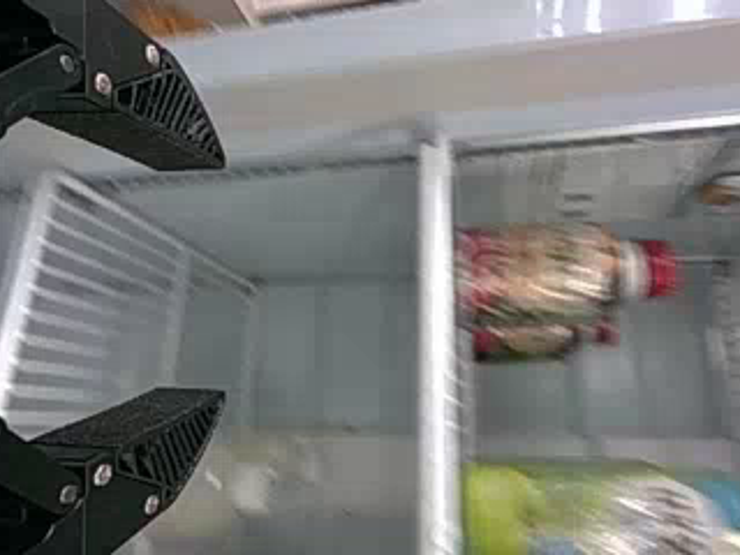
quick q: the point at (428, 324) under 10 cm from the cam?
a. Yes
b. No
b
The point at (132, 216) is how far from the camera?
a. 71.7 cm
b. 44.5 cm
b
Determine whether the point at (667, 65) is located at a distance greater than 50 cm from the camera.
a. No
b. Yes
a
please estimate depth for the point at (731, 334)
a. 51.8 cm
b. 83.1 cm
a
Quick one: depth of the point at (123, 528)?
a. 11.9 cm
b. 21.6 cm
a
